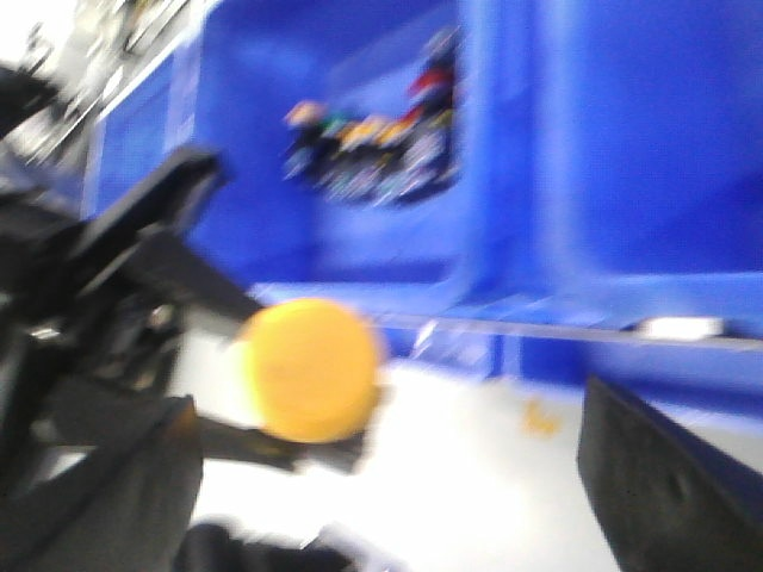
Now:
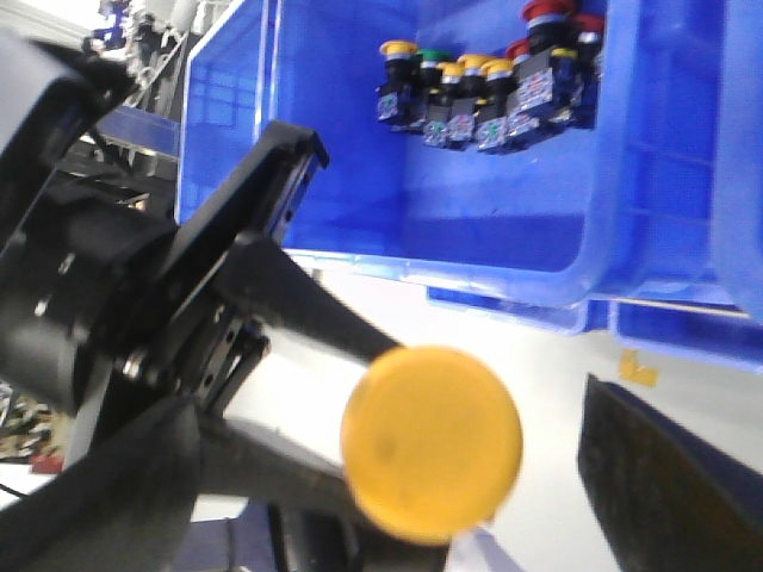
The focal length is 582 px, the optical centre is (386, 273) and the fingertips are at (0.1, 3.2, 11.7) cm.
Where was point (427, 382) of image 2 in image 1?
[301, 321]
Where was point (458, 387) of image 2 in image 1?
[327, 325]
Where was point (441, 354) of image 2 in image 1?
[315, 302]
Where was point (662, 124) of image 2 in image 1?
[511, 170]
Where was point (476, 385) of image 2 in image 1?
[342, 323]
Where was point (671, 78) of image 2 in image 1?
[519, 133]
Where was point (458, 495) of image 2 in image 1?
[331, 403]
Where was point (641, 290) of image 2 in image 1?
[510, 302]
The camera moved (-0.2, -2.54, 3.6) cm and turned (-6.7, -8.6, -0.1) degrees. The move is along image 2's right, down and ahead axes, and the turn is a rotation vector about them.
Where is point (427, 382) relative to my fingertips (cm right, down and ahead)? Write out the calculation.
In image 1: (301, 321)
Lens distortion: small
Without the rotation = (301, 321) rotated by (6.7, 8.6, 0.1) degrees = (389, 252)
Disparity in y = 252 − 382 = -130 px
Pixels from centre = 252 − 273 = -21 px
Depth = (focal length × move down − pixels from centre × move ahead) / disparity = (582 × (-2.54) − (-21) × 3.6) / (-130) = (-1478.28 − (-75.6)) / (-130) = -1402.68 / (-130) = 10.8 cm
Right of the camera = (x − centre x) × depth / focal length = (427 − 386) × 10.8 / 582 = 0.8 cm
Down from the camera = (y − centre y) × depth / focal length = (382 − 273) × 10.8 / 582 = 2.0 cm
Offset = (right, down, depth) − fingertips = (0.8, 2.0, 10.8) − (0.1, 3.2, 11.7) = (0.7, -1.2, -0.9) cm
Between the fingers? maybe
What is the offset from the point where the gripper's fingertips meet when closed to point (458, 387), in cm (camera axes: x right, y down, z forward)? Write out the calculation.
In image 1: (327, 325)
Lens distortion: small
Without the rotation = (327, 325) rotated by (6.7, 8.6, 0.1) degrees = (415, 257)
Disparity in y = 257 − 387 = -130 px
Pixels from centre = 257 − 273 = -16 px
Depth = (focal length × move down − pixels from centre × move ahead) / disparity = (582 × (-2.54) − (-16) × 3.6) / (-130) = (-1478.28 − (-57.6)) / (-130) = -1420.68 / (-130) = 10.9 cm
Right of the camera = (x − centre x) × depth / focal length = (458 − 386) × 10.9 / 582 = 1.3 cm
Down from the camera = (y − centre y) × depth / focal length = (387 − 273) × 10.9 / 582 = 2.1 cm
Offset = (right, down, depth) − fingertips = (1.3, 2.1, 10.9) − (0.1, 3.2, 11.7) = (1.2, -1.1, -0.8) cm
Between the fingers? maybe
